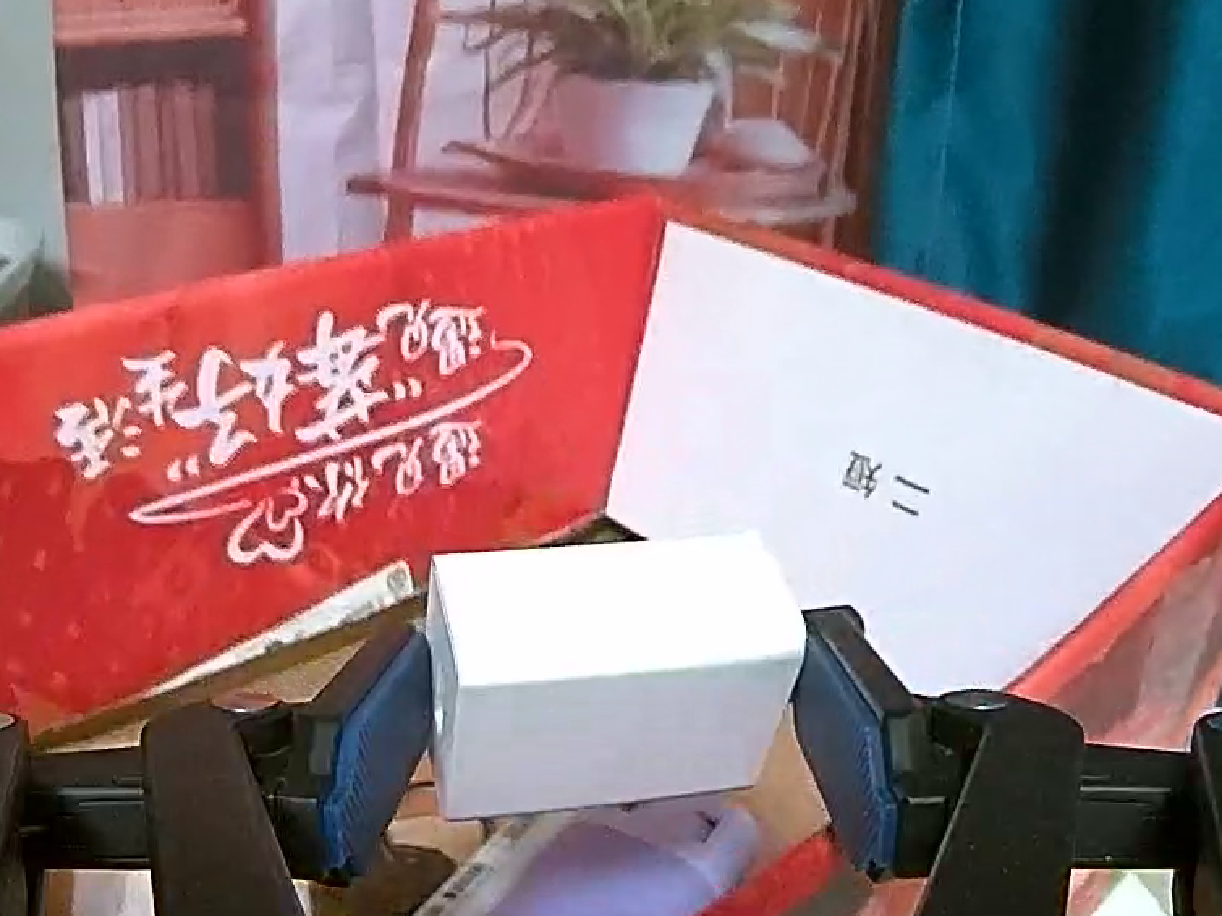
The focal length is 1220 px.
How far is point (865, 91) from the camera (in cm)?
115.2
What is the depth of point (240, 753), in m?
0.09
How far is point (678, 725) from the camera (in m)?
0.13
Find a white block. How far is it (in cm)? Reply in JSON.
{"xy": [612, 674], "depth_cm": 12.3}
